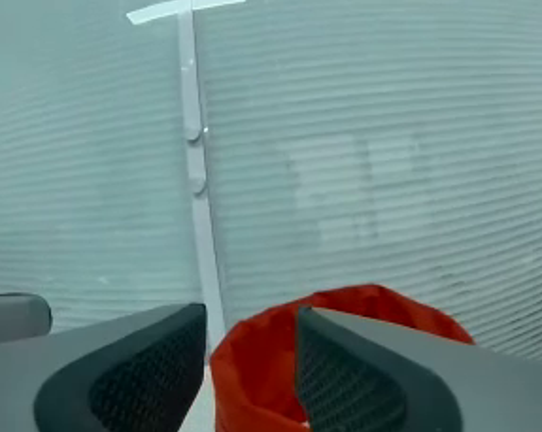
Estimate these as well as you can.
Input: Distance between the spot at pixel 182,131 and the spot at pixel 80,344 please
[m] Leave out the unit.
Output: 0.475
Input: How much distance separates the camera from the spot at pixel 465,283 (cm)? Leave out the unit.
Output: 50.8
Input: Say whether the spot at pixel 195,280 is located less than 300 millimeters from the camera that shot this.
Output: No.
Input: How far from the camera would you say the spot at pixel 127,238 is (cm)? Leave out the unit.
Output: 50.9
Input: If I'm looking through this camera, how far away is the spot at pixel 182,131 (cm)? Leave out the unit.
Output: 48.9
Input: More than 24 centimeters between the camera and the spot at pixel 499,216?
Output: Yes.
